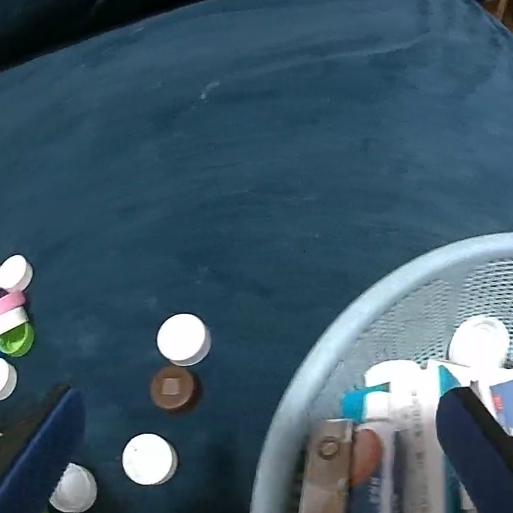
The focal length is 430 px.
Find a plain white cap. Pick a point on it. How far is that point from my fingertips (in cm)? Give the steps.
Where the fingertips would meet: pixel (256, 399), depth ≈ 12.9 cm
Plain white cap: pixel (182, 337), depth ≈ 24.1 cm
Ahead = object depth - fingertip depth = 24.1 - 12.9 = 11.2 cm
Right of the fingertips ≈ -4.2 cm
Down from the fingertips ≈ -0.5 cm
Straight-line distance = √(ahead² + right² + down²) = √(11.2² + (-4.2)² + (-0.5)²) = 12.0 cm
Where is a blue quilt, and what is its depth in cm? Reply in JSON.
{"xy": [247, 154], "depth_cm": 31.0}
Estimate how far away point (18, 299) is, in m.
0.266
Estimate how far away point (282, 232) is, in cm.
27.5
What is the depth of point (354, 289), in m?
0.249
